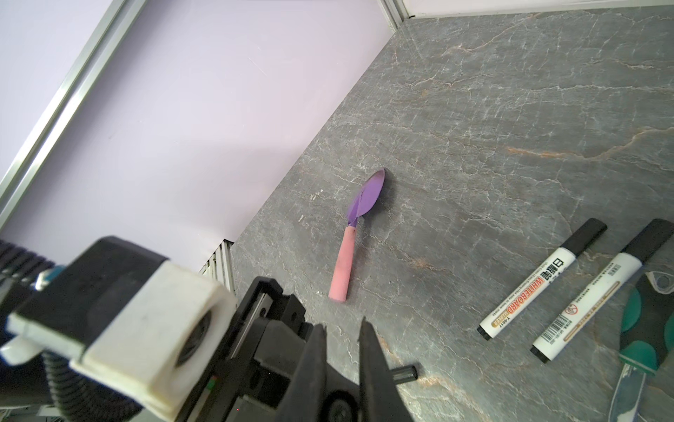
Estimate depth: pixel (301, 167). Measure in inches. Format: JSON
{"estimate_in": 21.9}
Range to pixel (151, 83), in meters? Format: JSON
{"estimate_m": 0.444}
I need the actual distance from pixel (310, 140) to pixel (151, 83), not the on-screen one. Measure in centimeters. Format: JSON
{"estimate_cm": 33.7}
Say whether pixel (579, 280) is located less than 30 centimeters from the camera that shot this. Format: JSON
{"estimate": true}
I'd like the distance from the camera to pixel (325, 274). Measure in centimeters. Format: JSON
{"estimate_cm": 37.3}
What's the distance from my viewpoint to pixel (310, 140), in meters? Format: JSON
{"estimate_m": 0.624}
